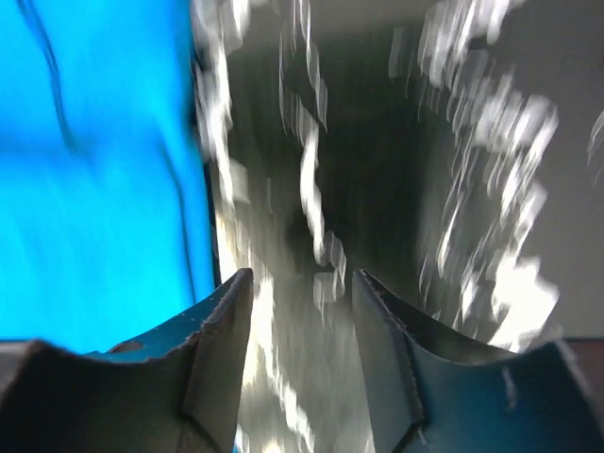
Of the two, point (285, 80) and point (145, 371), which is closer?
point (145, 371)

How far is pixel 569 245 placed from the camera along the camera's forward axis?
0.552 ft

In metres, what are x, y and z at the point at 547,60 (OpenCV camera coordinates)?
(0.101, -0.071, 0.152)

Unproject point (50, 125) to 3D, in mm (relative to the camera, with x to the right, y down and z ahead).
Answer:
(-121, -50, 174)

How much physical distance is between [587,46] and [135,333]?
0.807ft

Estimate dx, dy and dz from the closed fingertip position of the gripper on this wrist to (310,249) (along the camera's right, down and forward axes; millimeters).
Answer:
(4, -10, 32)

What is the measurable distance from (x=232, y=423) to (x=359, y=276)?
6.5 cm

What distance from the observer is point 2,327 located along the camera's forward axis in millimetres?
198

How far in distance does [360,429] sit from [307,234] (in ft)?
0.371

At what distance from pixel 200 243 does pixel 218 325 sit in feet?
0.309

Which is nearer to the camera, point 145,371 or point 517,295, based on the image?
point 145,371

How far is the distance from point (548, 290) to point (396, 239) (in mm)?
76

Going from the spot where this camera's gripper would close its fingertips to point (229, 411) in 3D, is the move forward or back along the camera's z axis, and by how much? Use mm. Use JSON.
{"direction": "back", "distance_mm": 43}

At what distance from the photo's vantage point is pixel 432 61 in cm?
15.7

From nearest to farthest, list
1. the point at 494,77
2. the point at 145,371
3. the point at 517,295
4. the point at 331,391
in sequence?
the point at 145,371, the point at 494,77, the point at 517,295, the point at 331,391

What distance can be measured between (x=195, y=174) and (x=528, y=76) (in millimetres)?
152

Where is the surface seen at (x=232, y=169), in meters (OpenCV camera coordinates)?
(-0.035, -0.029, 0.176)

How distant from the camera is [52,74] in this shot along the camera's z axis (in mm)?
168

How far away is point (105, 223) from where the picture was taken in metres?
0.180

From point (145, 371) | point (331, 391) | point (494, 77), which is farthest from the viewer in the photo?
point (331, 391)

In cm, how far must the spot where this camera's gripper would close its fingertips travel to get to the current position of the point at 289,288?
3.9

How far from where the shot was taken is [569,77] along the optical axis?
0.153 meters

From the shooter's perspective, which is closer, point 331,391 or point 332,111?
point 332,111

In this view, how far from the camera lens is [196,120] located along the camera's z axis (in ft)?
0.568

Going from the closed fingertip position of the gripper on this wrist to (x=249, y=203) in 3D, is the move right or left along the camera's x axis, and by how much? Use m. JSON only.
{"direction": "left", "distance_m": 0.025}

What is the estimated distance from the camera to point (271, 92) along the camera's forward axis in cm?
16.6

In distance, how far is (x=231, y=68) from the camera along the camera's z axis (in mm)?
165
